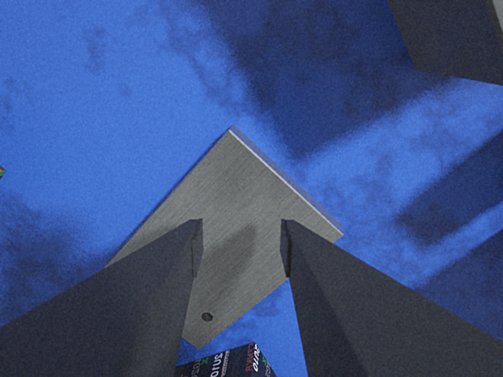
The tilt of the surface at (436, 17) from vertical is 0 degrees.
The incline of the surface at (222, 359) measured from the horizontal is 90 degrees.
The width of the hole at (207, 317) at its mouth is 0.6cm.
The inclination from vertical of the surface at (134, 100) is 90 degrees.
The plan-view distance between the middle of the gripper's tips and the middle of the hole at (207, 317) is 6.2cm.
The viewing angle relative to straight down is 23 degrees.
